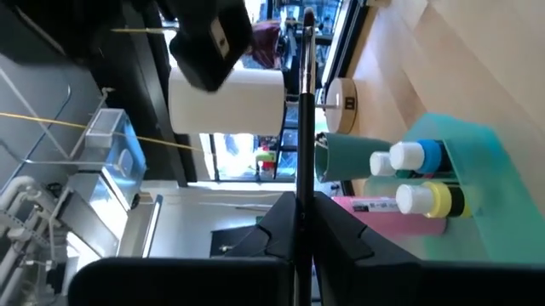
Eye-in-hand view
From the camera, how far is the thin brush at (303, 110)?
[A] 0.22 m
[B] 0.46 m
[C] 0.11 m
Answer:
[C]
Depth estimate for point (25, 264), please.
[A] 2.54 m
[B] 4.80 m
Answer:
[A]
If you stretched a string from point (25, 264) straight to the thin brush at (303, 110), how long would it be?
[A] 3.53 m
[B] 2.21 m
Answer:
[A]
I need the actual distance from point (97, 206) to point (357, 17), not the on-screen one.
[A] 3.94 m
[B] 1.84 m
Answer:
[A]
